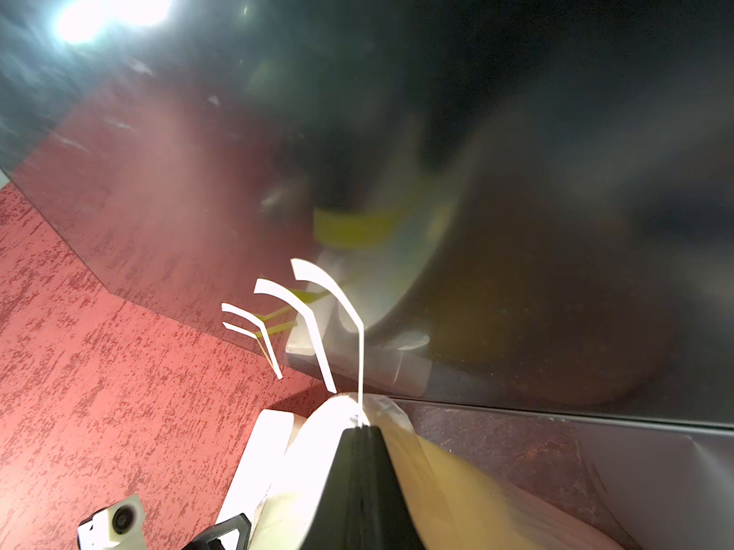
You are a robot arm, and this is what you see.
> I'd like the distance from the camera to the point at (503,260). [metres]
0.091m, roughly.
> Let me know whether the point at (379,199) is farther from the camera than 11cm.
no
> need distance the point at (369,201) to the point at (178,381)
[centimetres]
I get 72.4cm.
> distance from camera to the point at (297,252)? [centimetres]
Somewhere near 12.5cm.
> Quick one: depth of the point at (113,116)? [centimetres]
Depth: 8.7cm.
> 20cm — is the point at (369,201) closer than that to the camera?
yes
